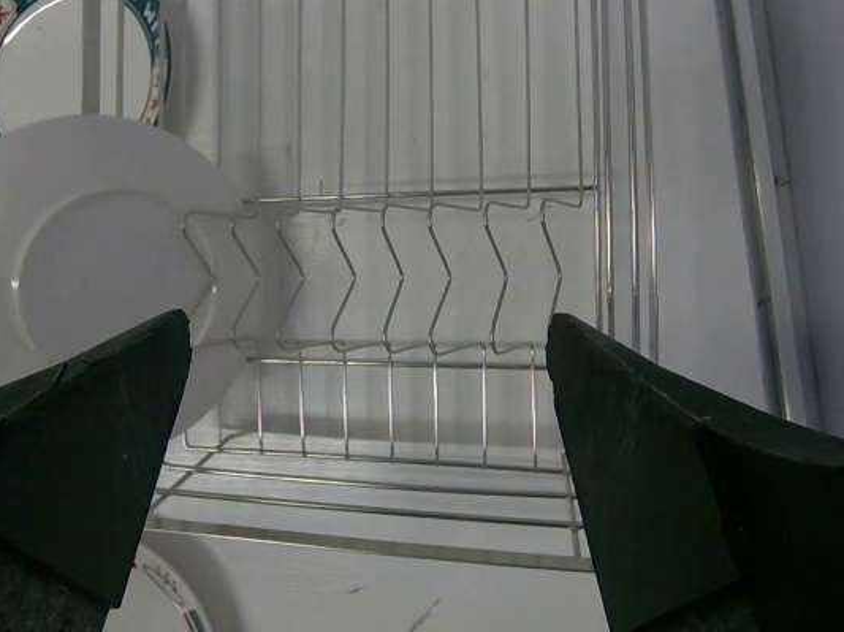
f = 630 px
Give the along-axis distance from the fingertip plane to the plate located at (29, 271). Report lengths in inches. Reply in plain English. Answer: Looking down the gripper's axis, the fingertips are behind the plate located at (29, 271) by 3.8 in.
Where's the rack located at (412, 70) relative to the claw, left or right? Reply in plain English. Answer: The side of the gripper that the rack located at (412, 70) is on is the right.
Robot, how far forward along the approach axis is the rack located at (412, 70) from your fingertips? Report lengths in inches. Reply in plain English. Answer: The forward offset of the rack located at (412, 70) from the gripper's fingertips along the gripper's axis is 10.9 in.
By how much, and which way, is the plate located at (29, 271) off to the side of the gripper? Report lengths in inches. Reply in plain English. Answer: The lateral shift required before the jaws line up with the plate located at (29, 271) is 6.5 in to the left.
